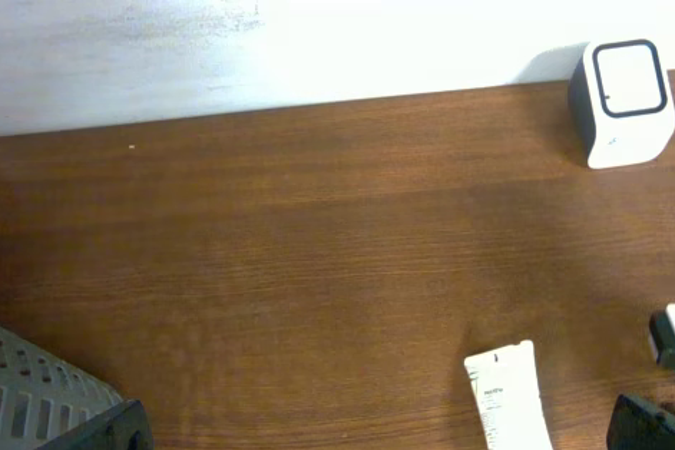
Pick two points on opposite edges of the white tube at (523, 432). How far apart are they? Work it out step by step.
Physical size ≈ 5.4 cm
Opposite edges: (488, 440), (545, 428)
Size in pixels = √((545 - 488)² + (440 - 428)²) = 58 px
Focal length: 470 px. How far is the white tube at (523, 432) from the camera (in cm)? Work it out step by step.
Depth = focal length · physical size / size in pixels = 470 · 5.4 / 58 = 43.8 cm
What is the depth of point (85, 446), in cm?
7.5
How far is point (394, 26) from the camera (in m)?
0.523
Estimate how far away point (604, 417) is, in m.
0.443
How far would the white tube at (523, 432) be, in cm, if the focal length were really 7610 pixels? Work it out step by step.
Depth = focal length · physical size / size in pixels = 7610 · 5.4 / 58 = 708.5 cm
